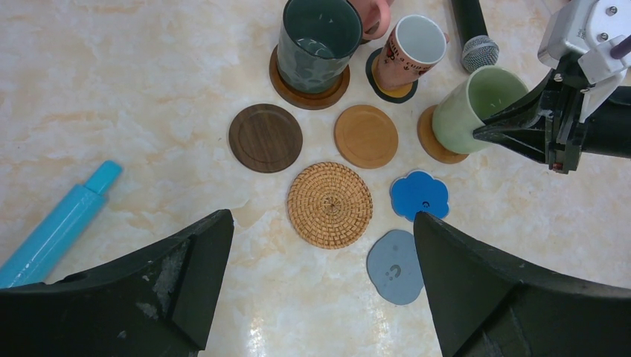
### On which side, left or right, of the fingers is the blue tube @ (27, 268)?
left

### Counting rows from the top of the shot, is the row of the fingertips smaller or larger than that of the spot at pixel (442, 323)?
smaller

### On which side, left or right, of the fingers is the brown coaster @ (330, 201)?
right

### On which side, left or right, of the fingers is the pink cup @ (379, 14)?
right

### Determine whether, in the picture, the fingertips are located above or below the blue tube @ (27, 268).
above

